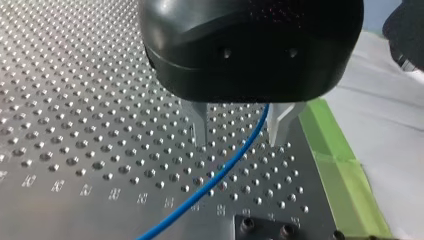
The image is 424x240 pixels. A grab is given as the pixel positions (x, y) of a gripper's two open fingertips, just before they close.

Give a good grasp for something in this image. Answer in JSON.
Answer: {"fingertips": [[211, 163], [239, 181]]}

